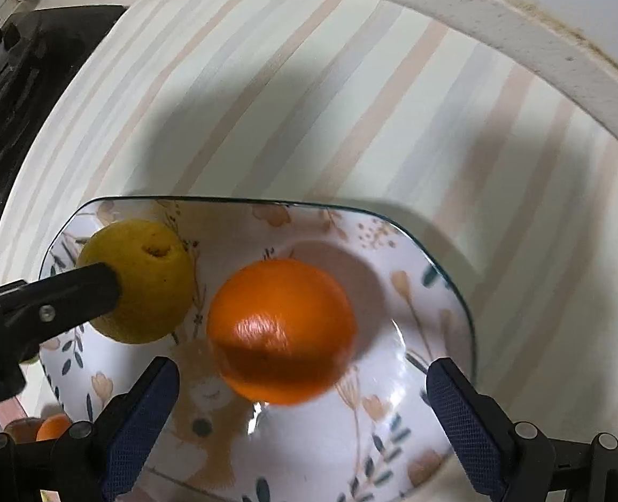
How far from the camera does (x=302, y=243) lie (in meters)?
0.157

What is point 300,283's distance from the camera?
12.0 cm

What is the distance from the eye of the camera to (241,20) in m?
0.206

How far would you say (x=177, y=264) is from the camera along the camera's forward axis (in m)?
0.144

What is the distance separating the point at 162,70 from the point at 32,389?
1.003 feet

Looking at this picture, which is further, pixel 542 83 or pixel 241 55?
pixel 241 55

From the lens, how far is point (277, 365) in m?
0.115

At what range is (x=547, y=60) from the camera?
0.141 m

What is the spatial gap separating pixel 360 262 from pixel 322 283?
3.4 cm

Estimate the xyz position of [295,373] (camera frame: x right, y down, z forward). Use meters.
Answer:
(-0.005, 0.045, 0.116)

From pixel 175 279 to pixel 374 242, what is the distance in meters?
0.091

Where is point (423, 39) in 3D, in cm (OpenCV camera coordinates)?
(7.5, -13.9, 17.6)

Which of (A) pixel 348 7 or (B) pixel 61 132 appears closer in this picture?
(A) pixel 348 7

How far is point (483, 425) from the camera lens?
68 millimetres

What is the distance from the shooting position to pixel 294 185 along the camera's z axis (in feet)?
0.587

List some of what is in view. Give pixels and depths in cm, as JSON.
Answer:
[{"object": "yellow lemon", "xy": [148, 280], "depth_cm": 12.9}, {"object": "floral plate", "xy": [410, 441], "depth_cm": 13.3}, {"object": "orange", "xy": [280, 331], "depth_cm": 11.4}]

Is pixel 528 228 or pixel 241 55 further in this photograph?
pixel 241 55

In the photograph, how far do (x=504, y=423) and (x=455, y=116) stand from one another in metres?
0.161
